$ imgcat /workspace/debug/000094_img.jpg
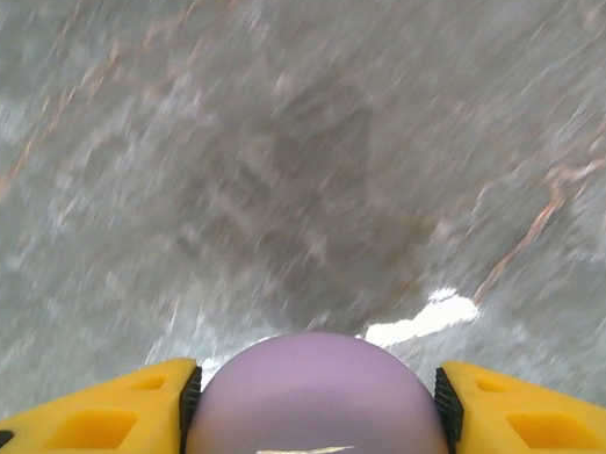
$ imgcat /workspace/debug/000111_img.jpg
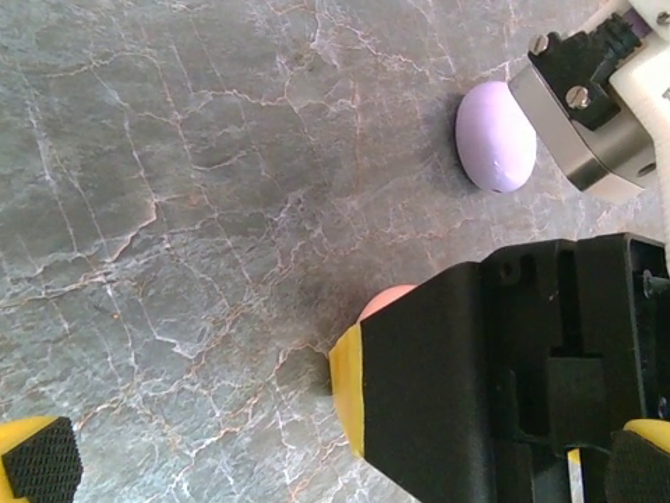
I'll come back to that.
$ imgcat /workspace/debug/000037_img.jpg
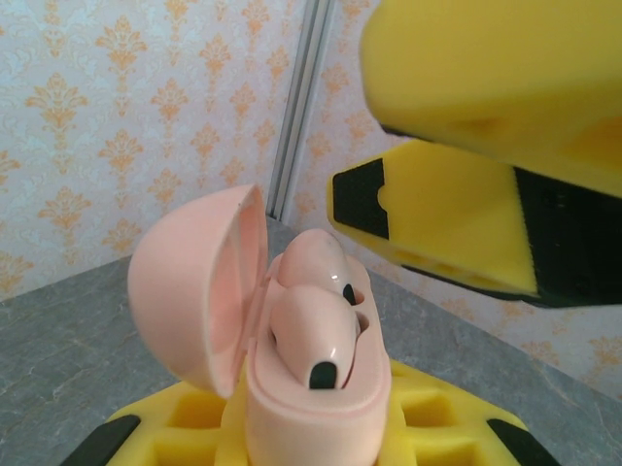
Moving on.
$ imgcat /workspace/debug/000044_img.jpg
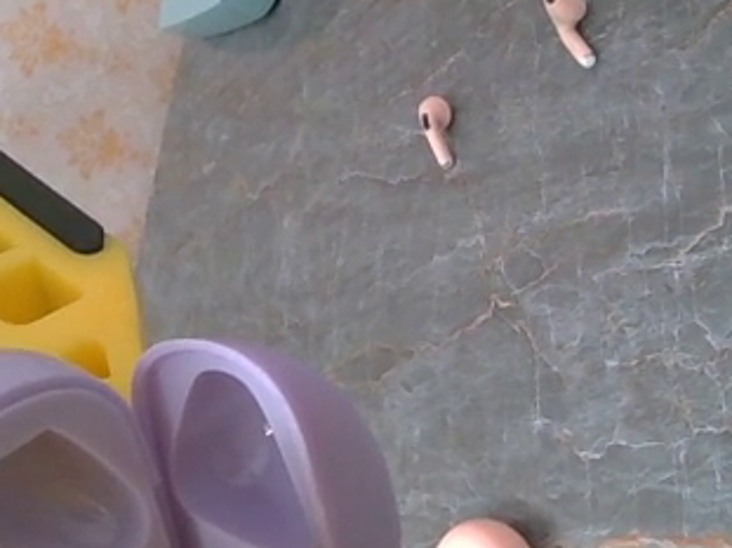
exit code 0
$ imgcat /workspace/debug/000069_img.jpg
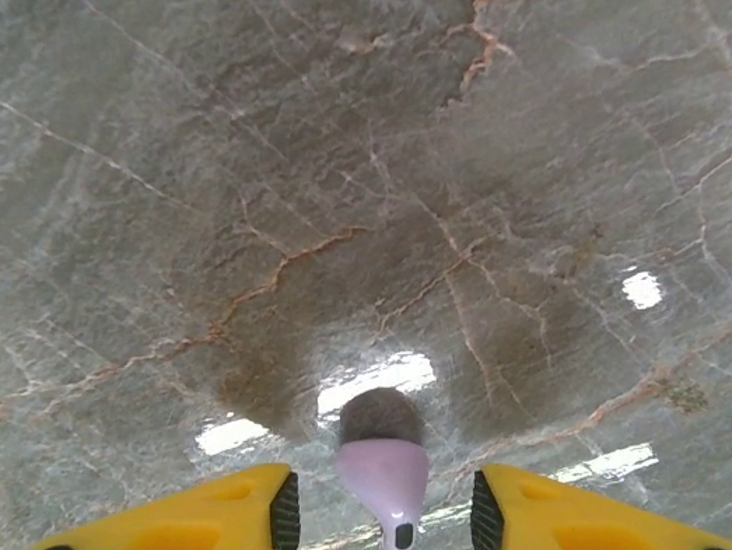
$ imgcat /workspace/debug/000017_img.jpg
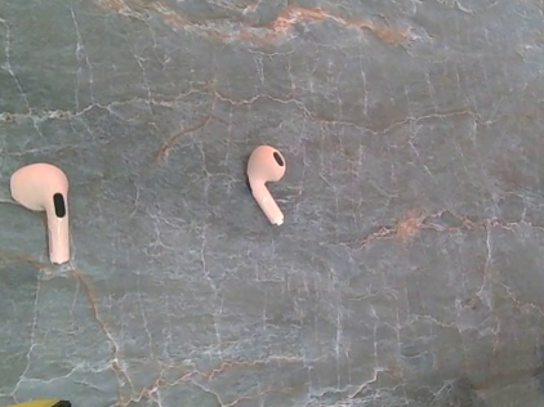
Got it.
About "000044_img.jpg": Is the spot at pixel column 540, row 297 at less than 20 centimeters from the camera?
No
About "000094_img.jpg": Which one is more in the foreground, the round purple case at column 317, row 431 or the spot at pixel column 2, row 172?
The round purple case at column 317, row 431
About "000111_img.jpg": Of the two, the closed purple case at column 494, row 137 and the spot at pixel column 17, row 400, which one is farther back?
The closed purple case at column 494, row 137
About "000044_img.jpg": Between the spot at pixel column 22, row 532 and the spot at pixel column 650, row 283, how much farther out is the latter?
20.5 centimeters
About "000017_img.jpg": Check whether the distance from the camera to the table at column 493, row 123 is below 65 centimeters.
Yes
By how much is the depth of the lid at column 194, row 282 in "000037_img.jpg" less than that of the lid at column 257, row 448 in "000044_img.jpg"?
4.2 centimeters
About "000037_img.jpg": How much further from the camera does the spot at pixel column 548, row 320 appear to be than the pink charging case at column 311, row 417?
55.7 centimeters
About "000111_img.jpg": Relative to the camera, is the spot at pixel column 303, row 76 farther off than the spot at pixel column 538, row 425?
Yes
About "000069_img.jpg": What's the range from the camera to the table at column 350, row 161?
8.1 centimeters
